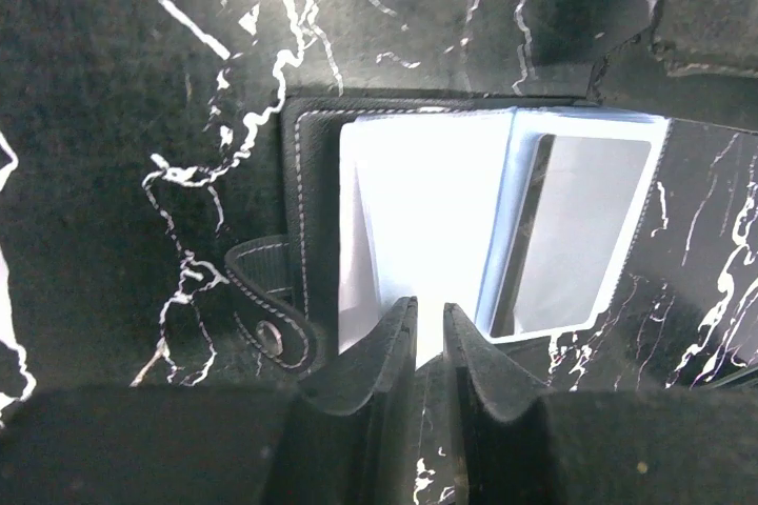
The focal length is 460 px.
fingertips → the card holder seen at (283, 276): 5 centimeters.
